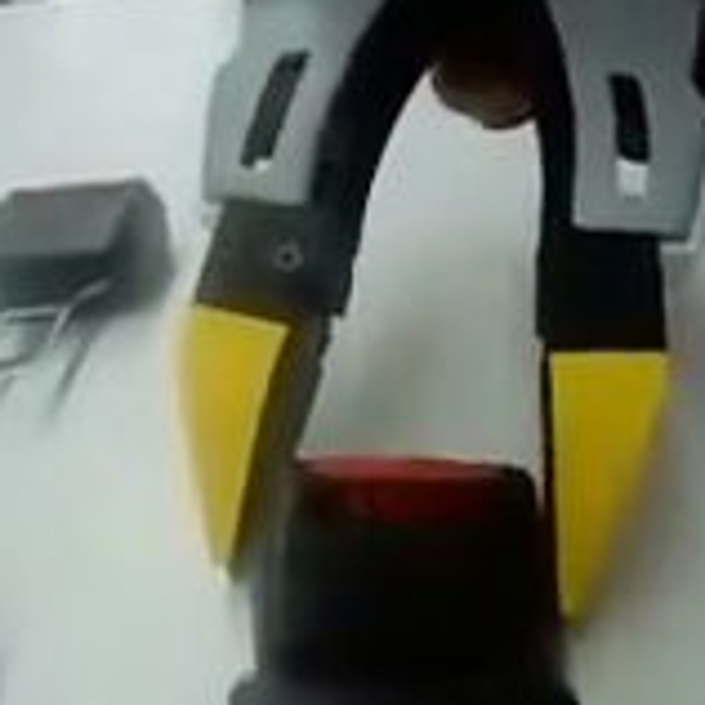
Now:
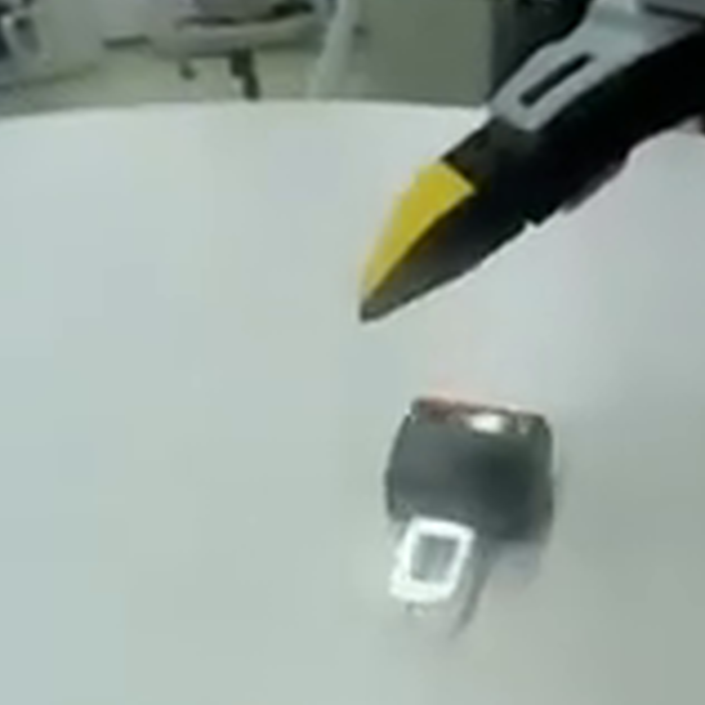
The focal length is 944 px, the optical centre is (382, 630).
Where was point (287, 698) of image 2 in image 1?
out of view
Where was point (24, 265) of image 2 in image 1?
out of view
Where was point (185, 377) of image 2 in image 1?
out of view
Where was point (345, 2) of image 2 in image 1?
out of view
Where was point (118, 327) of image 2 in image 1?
out of view
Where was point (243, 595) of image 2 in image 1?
out of view
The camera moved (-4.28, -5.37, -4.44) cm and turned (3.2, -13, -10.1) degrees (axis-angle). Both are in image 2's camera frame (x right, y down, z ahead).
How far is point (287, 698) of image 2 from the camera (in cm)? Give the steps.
Same point in image 1: out of view, so can't triangulate
Depth ≈ 26.8 cm
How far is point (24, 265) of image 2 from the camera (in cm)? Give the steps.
Same point in image 1: out of view, so can't triangulate
Depth ≈ 49.6 cm
